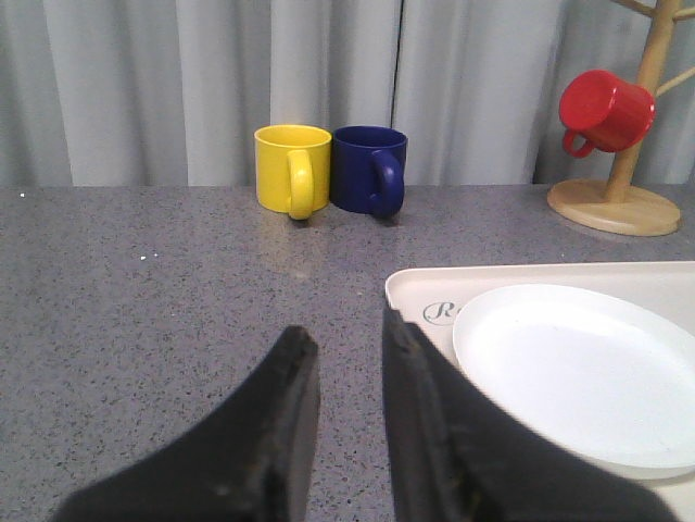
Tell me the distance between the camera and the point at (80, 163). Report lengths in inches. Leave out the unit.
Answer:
25.6
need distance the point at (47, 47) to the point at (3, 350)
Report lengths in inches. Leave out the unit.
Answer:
15.1
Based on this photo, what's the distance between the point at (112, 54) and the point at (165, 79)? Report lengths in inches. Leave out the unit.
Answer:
2.4
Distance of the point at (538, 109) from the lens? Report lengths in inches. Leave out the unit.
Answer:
26.9
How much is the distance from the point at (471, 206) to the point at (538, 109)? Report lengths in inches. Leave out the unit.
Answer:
6.0
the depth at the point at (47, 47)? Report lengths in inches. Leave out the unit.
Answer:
24.0
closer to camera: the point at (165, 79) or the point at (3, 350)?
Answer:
point at (3, 350)
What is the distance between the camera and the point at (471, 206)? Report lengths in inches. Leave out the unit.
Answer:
26.2
